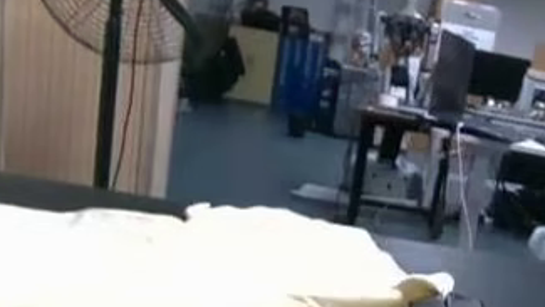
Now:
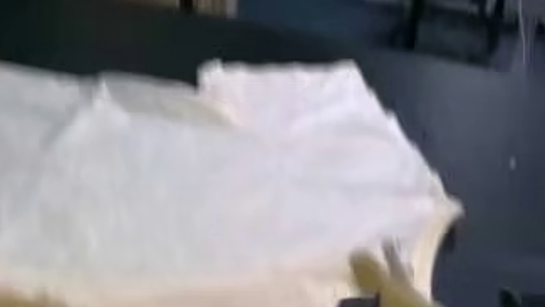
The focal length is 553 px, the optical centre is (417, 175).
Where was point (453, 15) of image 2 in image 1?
[391, 210]
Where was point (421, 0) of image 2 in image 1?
[359, 197]
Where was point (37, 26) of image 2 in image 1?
out of view
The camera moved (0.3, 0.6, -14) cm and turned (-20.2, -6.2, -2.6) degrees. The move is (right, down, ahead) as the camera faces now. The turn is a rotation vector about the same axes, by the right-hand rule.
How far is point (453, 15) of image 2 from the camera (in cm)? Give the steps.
Match in image 1: (391, 210)
Lens distortion: small
Corrected for the turn = (391, 210) rotated by (20.2, 6.2, 2.6) degrees = (455, 10)
Disparity in y = 10 − 15 = -5 px, too small to triangulate
Depth by eye ≈ 367.5 cm
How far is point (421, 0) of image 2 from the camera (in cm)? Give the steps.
Match in image 1: (359, 197)
Lens distortion: small
Corrected for the turn = (359, 197) rotated by (20.2, 6.2, 2.6) degrees = (422, -5)
Disparity in y = -5 − 0 = -5 px, too small to triangulate
Depth by eye ≈ 242.6 cm
